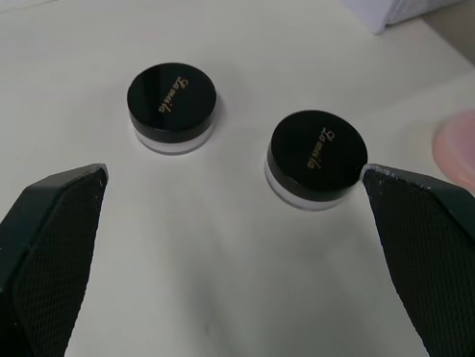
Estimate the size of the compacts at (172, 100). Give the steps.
Actual size ≈ 5.6 cm
Edge pixels: (172, 63), (172, 154)
Size in the image = 154 - 63 = 91 px
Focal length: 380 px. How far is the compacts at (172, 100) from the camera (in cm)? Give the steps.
Distance from the camera = focal length * actual size / size in the image = 380 * 5.6 / 91 = 23.4 cm
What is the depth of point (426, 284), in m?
0.073
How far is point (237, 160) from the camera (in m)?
0.222
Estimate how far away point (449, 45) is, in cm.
27.6
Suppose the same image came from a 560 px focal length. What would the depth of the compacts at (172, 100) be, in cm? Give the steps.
Distance from the camera = focal length * actual size / size in the image = 560 * 5.6 / 91 = 34.5 cm
